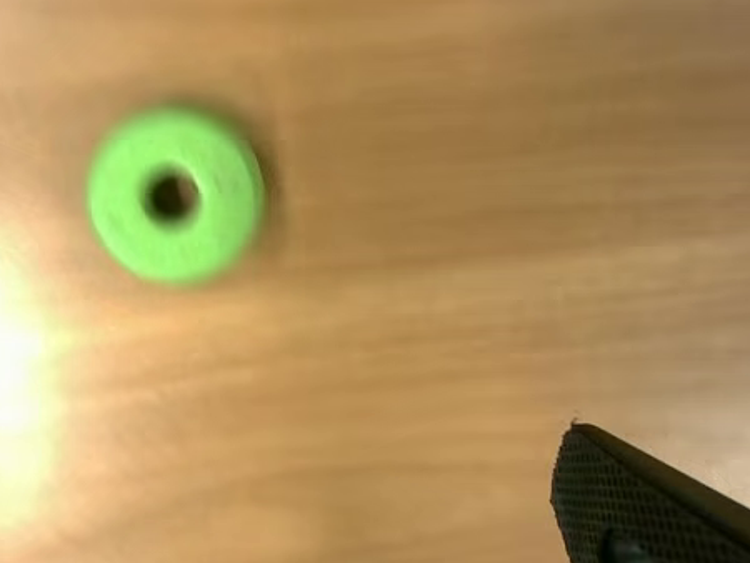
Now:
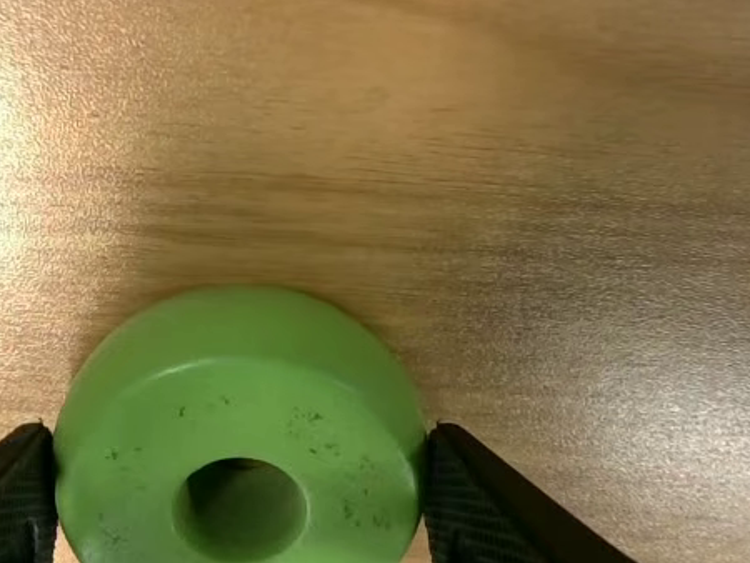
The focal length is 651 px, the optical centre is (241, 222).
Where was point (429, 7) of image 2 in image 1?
[137, 7]
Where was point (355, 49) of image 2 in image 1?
[112, 29]
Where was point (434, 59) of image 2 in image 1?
[145, 27]
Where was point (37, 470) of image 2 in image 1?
on the gripper
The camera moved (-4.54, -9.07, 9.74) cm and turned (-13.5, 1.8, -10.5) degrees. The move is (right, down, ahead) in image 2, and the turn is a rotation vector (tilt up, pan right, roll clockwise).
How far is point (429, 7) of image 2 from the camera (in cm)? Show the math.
Match in image 1: (137, 7)
Lens distortion: small
Corrected for the turn = (137, 7) rotated by (13.5, -1.8, 10.5) degrees = (164, -202)
Parallax in x = 164 - 429 = -265 px
Pixels from centre = 164 - 241 = -77 px
Depth = (focal length × move right - pixels from centre × move ahead) / parallax = (651 × (-4.54) - (-77) × 9.74) / (-265) = (-2955.54 - (-749.98)) / (-265) = -2205.56 / (-265) = 8.3 cm
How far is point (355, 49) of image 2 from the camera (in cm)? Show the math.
Match in image 1: (112, 29)
Lens distortion: small
Corrected for the turn = (112, 29) rotated by (13.5, -1.8, 10.5) degrees = (132, -181)
Parallax in y = -181 - 49 = -230 px
Pixels from centre = -181 - 222 = -403 px
Depth = (focal length × move down - pixels from centre × move ahead) / parallax = (651 × (-9.07) - (-403) × 9.74) / (-230) = (-5904.57 - (-3925.22)) / (-230) = -1979.35 / (-230) = 8.6 cm
